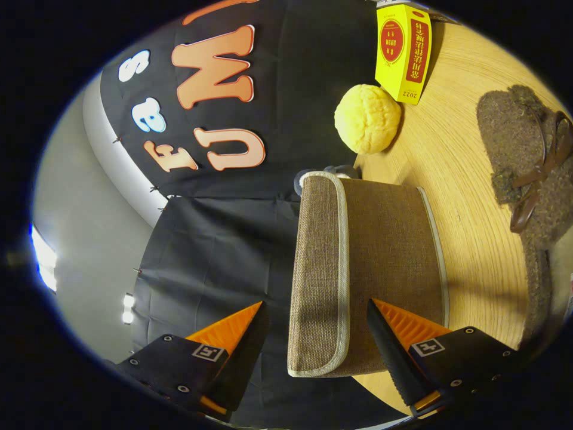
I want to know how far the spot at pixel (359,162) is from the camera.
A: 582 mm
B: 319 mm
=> A: 582 mm
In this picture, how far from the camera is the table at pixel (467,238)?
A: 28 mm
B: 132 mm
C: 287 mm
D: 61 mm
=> B: 132 mm
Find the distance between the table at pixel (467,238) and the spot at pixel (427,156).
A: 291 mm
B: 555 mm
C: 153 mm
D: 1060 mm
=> C: 153 mm
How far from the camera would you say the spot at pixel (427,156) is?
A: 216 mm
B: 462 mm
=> A: 216 mm
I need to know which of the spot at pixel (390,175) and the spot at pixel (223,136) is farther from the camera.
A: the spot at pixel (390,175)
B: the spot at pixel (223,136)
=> B: the spot at pixel (223,136)
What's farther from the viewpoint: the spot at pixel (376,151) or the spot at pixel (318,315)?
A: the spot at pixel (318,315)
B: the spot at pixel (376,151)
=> B: the spot at pixel (376,151)
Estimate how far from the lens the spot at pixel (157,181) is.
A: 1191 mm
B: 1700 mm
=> A: 1191 mm
